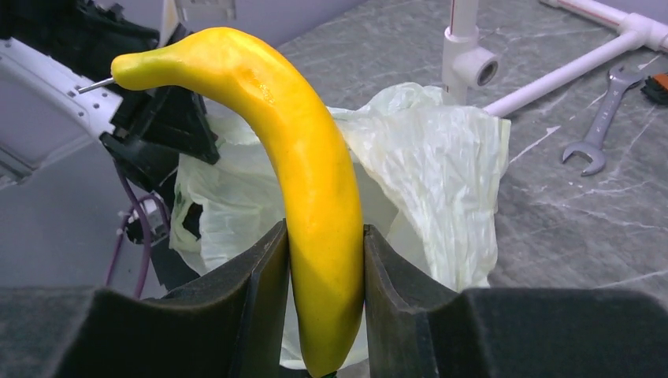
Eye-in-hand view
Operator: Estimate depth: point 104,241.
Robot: 49 cm
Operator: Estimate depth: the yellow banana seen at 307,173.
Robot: 12 cm
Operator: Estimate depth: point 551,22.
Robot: 61 cm
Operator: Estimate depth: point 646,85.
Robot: 48 cm
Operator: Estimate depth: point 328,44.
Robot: 69 cm
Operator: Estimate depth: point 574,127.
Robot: 47 cm
